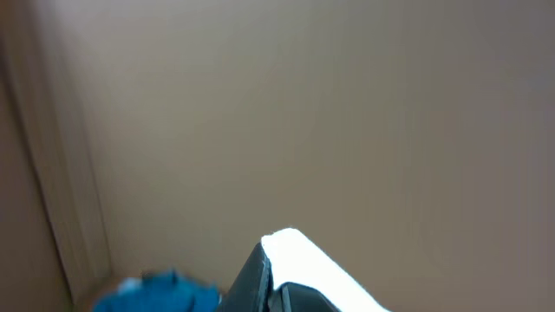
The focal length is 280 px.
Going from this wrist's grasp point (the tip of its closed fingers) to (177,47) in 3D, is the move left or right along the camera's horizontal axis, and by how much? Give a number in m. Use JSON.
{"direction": "left", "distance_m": 0.171}

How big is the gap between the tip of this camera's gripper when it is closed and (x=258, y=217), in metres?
0.478

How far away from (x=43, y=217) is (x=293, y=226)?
514mm

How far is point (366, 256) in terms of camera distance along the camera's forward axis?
0.534 metres

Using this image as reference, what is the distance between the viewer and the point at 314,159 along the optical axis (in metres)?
0.489

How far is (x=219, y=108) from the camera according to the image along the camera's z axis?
0.500 meters

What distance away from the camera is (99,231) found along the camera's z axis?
691 millimetres

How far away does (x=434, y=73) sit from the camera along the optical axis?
392mm

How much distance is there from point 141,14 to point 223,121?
22.6 cm

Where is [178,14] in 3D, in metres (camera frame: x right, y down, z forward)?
(-0.164, -0.234, 0.459)

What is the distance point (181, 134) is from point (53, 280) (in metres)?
0.445

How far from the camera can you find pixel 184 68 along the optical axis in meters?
0.490

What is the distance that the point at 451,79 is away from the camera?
1.278 feet

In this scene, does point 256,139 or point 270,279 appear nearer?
point 270,279

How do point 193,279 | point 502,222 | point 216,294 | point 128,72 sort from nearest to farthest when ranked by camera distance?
point 502,222
point 128,72
point 216,294
point 193,279

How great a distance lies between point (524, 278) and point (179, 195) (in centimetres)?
64.9

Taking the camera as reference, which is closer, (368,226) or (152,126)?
(368,226)

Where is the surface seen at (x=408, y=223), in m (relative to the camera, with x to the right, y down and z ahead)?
(0.227, 0.116, 0.489)

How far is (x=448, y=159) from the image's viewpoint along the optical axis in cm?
43.1

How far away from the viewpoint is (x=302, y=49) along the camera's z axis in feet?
1.406

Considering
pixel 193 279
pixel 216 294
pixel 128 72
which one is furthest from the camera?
pixel 193 279

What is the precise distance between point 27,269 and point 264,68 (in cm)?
61.5

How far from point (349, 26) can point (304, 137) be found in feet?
0.594

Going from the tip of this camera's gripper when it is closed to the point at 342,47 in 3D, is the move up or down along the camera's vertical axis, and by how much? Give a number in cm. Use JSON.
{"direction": "up", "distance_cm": 19.4}

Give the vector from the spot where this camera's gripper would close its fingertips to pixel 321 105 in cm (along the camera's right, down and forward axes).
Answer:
(7.1, -11.6, 35.6)

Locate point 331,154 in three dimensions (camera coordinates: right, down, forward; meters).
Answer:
(0.091, -0.003, 0.477)

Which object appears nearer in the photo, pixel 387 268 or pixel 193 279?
pixel 387 268
